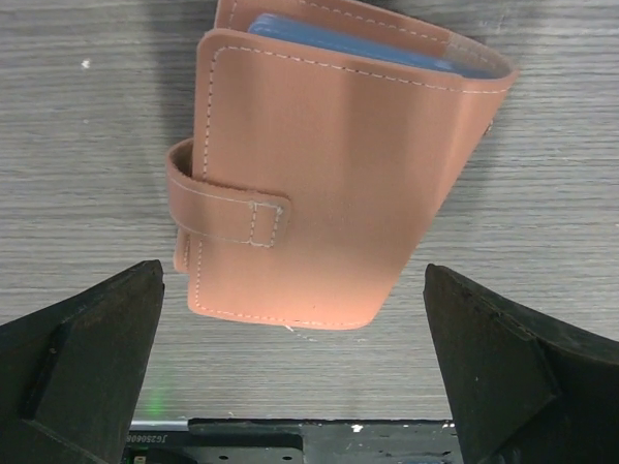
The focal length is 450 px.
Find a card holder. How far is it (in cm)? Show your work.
Pixel: (313, 172)
Edges: (194, 132), (439, 206)
Size in the image = √((439 − 194)² + (206 − 132)²) = 256 px
Actual size ≈ 6.7 cm
Depth = focal length × actual size / size in the image = 450 × 6.7 / 256 = 11.8 cm
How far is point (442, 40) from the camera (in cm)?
11.2
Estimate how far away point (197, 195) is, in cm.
12.0
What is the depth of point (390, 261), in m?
0.14
